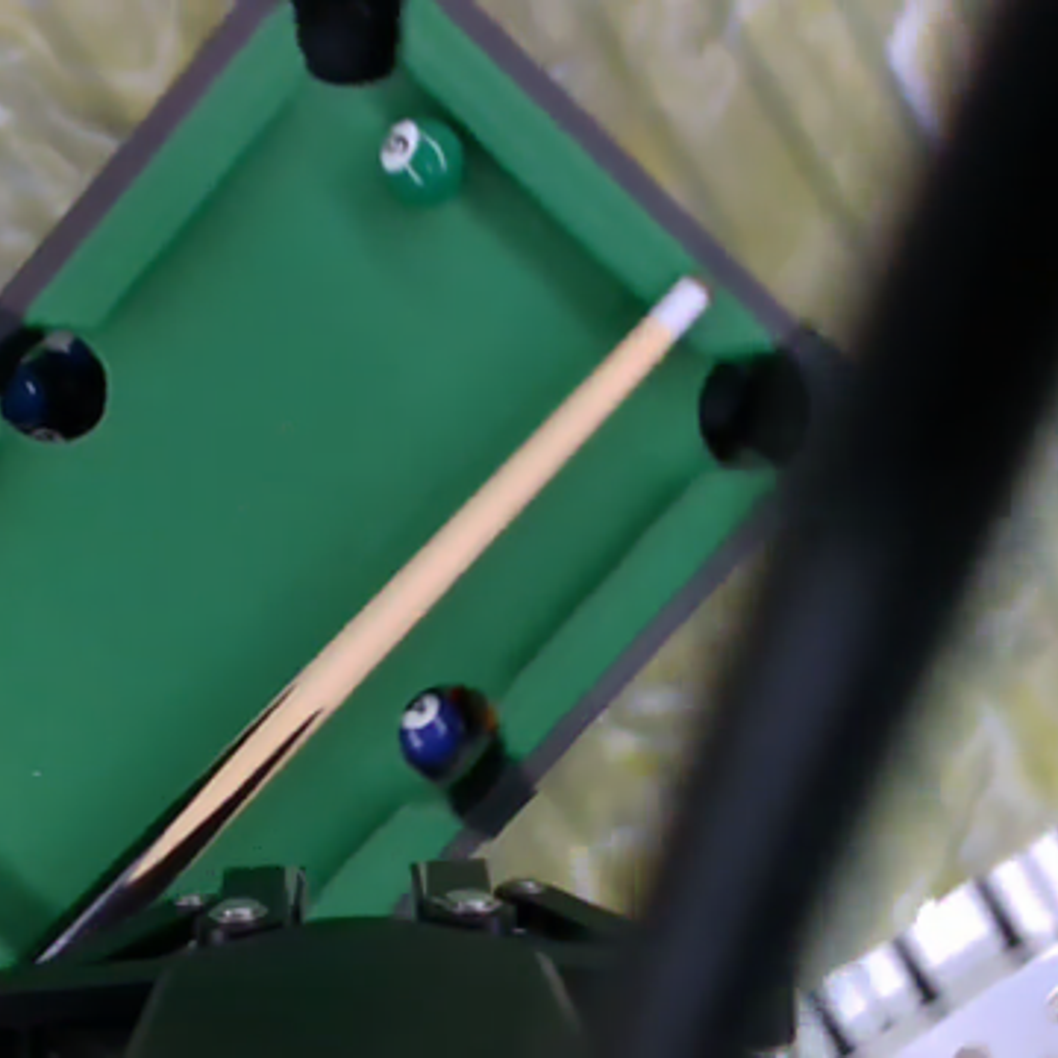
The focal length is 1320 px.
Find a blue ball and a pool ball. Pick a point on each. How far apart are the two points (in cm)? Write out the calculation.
Blue ball: at (433, 733), depth: about 45.4 cm
Pool ball: at (421, 157), depth: about 40.0 cm
Offset in the image plane: about 18.1 cm
Depth offset = 45.4 - 40.0 = 5.4 cm
Total distance = sqrt(offset in the image plane^2 + depth offset^2) = sqrt(18.1^2 + 5.4^2) = 18.9 cm
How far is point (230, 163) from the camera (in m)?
0.406
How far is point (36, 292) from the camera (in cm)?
40.5
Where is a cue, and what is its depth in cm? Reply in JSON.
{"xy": [448, 556], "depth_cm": 41.5}
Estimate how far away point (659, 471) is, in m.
0.442
